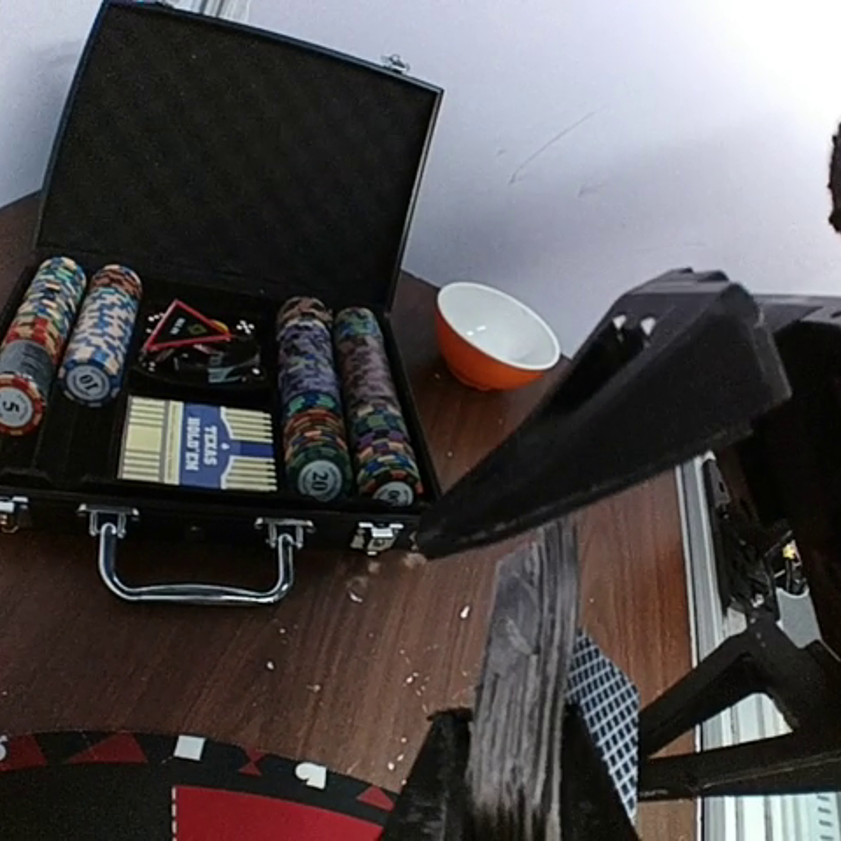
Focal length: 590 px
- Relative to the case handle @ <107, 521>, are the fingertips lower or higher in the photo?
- Lower
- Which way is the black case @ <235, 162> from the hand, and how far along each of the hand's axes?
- Left: 21.1 cm, up: 11.6 cm, forward: 37.1 cm
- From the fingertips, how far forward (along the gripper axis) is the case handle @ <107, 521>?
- Approximately 13.6 cm
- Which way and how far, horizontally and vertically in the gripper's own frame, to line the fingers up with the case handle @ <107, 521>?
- Left: 19.7 cm, down: 5.2 cm
